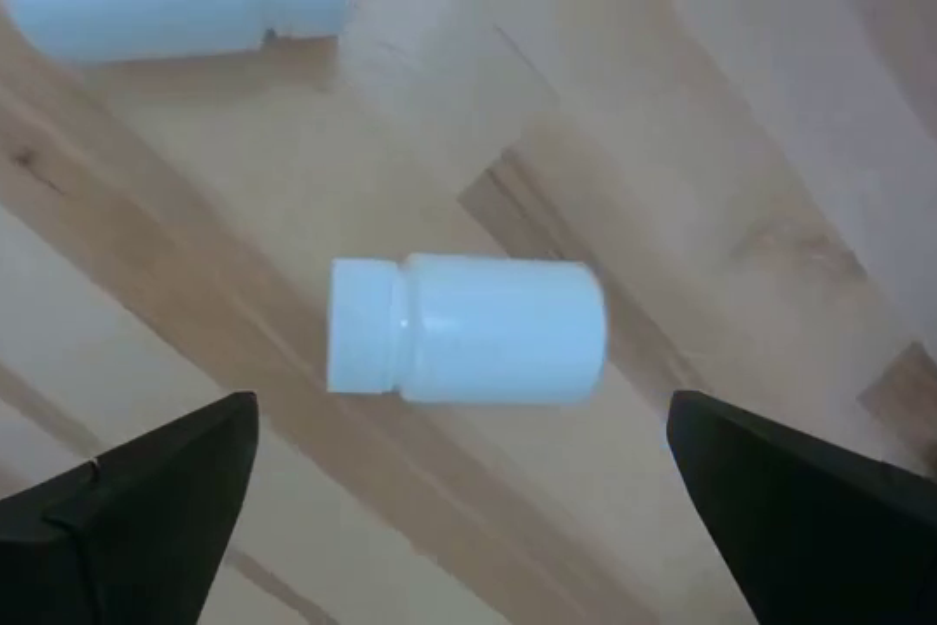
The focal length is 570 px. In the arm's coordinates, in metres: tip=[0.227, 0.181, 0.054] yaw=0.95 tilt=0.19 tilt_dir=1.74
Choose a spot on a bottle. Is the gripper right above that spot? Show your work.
Bottle: at (457, 328)
Where the gripper would land: (439, 363)
Error right in the image ≈ 0.004 m
Error up in the image ≈ 0.009 m
Image right, in the arm's axes = (cos(yaw), sin(yaw)) = (cos(0.95), sin(0.95)) = (0.582, 0.813)
Image up, in the arm's axes = (-sin(yaw), cos(yaw)) = (-0.813, 0.582)
Move = error right * image right + error up * image up = 0.004 * (0.582, 0.813) + 0.009 * (-0.813, 0.582) = (-0.005, 0.008) m
New position = tip + move = (0.227, 0.181) + (-0.005, 0.008) = (0.222, 0.189) m
Length of the move = sqrt((-0.005)^2 + 0.008^2) = 0.009 m
Lined up (within 0.02 m)? 0.009 < 0.02, so yes
